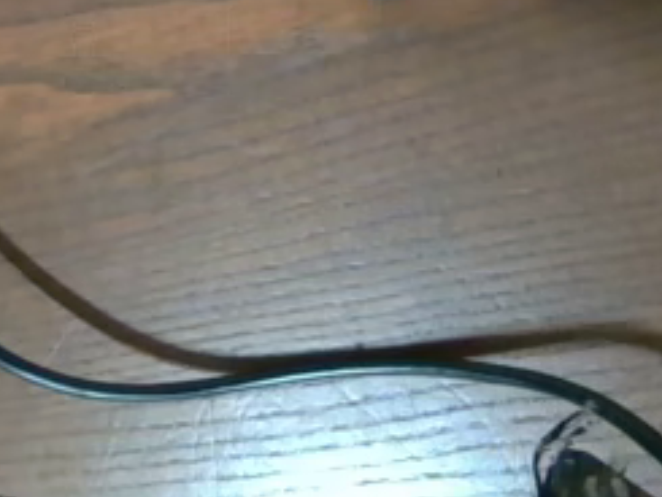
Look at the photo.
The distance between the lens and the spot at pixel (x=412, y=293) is 21cm.
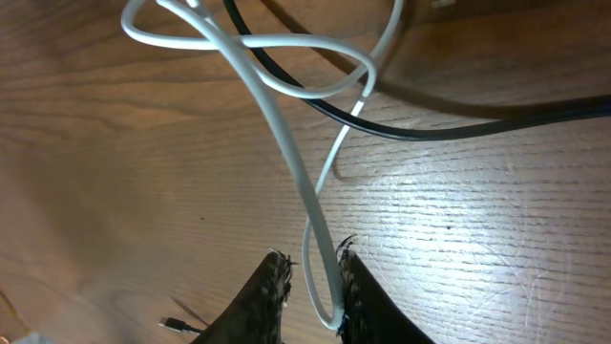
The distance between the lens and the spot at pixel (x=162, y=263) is 29cm.
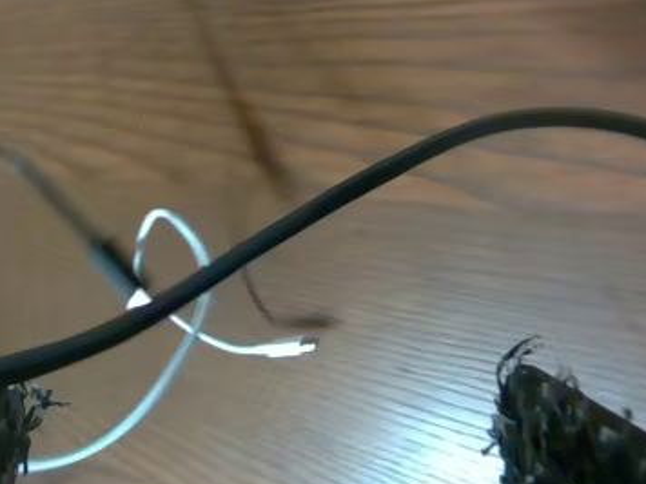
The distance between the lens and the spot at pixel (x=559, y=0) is 23cm.
